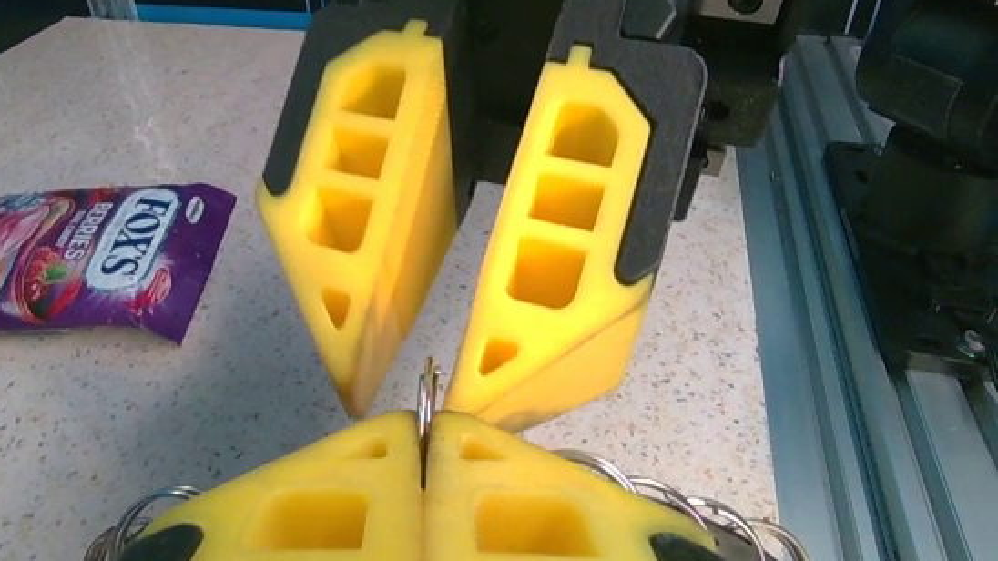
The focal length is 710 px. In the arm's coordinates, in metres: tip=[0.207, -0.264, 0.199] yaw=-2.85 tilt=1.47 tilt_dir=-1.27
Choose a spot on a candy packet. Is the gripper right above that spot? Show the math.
Candy packet: pixel (97, 255)
Spot straight below the gripper: below the picture
Error right in the picture ≈ -0.193 m
Error up in the picture ≈ 0.247 m
Picture right, in the arm's axes = (cos(yaw), sin(yaw)) = (cos(-2.85), sin(-2.85)) = (-0.958, -0.287)
Picture up, in the arm's axes = (-sin(yaw), cos(yaw)) = (0.287, -0.958)
Move = error right · picture right + error up · picture up = -0.193 · (-0.958, -0.287) + 0.247 · (0.287, -0.958) = (0.256, -0.181) m
Goal = tip + move = (0.207, -0.264) + (0.256, -0.181) = (0.463, -0.445) m
Length of the move = √(0.256² + (-0.181)²) = 0.314 m
Lined up (within 0.02 m)? 0.314 ≥ 0.02, so no
